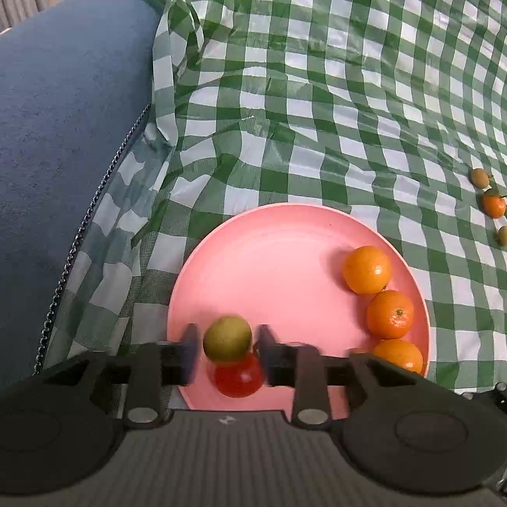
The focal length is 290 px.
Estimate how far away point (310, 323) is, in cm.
20.7
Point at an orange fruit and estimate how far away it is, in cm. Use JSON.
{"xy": [367, 272], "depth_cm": 19.9}
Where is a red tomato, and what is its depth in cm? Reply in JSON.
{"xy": [240, 379], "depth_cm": 16.7}
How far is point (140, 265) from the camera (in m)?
0.199
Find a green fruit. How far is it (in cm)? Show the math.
Location: (227, 342)
Opposite edges: (227, 315), (227, 362)
Size in the image = 362 - 315 = 47 px
Physical size ≈ 2.2 cm
Distance = focal length · physical size / size in the image = 290 · 2.2 / 47 = 13.6 cm
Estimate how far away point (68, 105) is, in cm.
15.5
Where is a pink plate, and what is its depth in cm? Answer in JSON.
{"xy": [270, 266], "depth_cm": 22.2}
